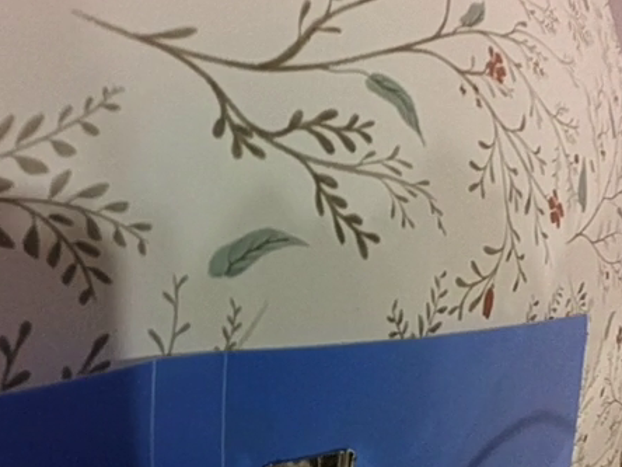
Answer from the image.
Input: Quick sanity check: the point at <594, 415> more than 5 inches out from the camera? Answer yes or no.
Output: Yes.
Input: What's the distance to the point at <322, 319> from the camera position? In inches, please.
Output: 4.3
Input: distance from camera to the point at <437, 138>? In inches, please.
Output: 5.7
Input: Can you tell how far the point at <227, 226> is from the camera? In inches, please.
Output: 3.8
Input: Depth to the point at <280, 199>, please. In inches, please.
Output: 4.1
